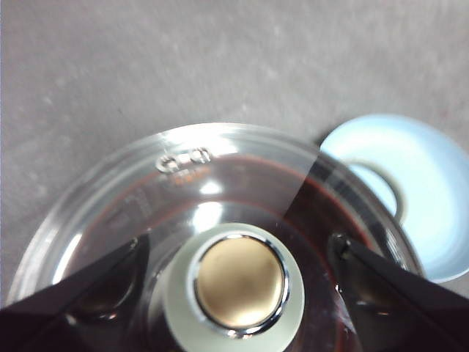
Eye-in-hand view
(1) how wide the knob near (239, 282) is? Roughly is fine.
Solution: 4 cm
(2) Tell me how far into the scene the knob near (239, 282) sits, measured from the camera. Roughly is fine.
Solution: 15 cm
